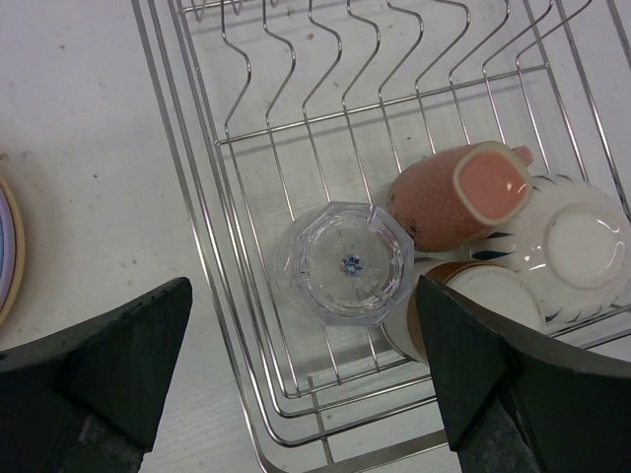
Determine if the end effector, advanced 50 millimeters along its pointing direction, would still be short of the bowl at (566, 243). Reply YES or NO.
YES.
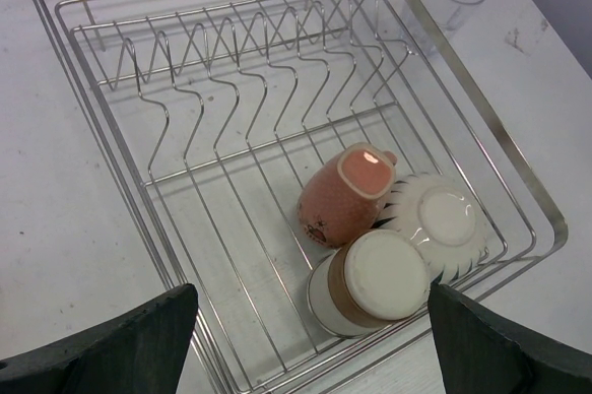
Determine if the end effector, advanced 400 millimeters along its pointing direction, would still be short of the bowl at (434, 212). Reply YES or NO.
NO.
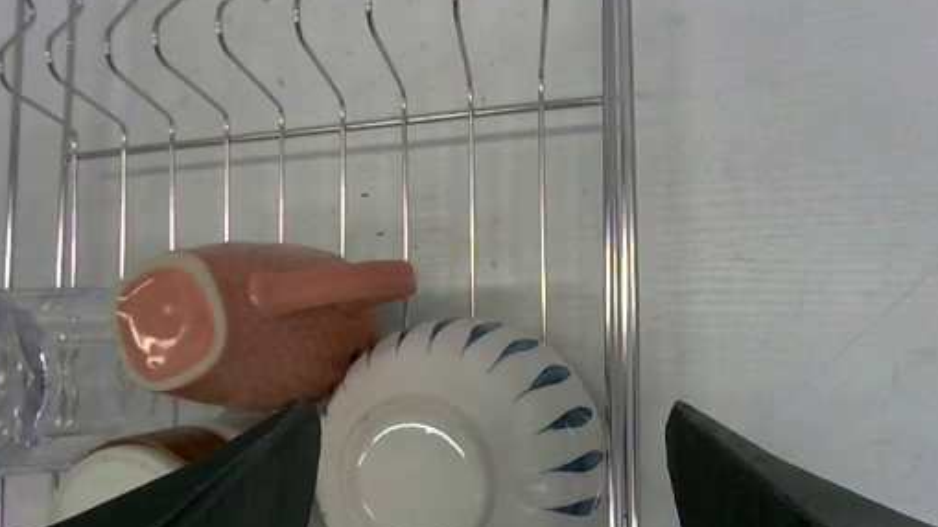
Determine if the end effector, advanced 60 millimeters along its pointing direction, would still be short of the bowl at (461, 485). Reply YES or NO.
NO.
